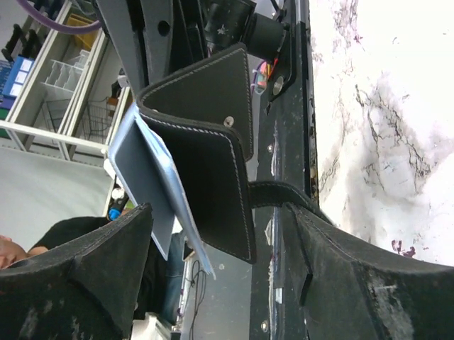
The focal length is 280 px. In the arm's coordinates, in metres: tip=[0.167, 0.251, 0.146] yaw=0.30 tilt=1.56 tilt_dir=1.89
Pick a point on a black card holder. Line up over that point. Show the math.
Black card holder: pixel (191, 109)
Spot straight below the gripper: (218, 208)
Gap right in the image ≈ 0.011 m (as if seen from straight overhead; perspective puts the point's pixel left of the landing spot)
Gap up in the image ≈ 0.060 m
Image right, in the arm's axes = (cos(yaw), sin(yaw)) = (cos(0.30), sin(0.30)) = (0.955, 0.296)
Image up, in the arm's axes = (-sin(yaw), cos(yaw)) = (-0.296, 0.955)
Move = gap right * image right + gap up * image up = 0.011 * (0.955, 0.296) + 0.060 * (-0.296, 0.955) = (-0.007, 0.061) m
New position = tip + move = (0.167, 0.251) + (-0.007, 0.061) = (0.160, 0.312) m
Length of the move = sqrt((-0.007)^2 + 0.061^2) = 0.061 m
Lined up already (within 0.02 m)? 0.061 >= 0.02, so no
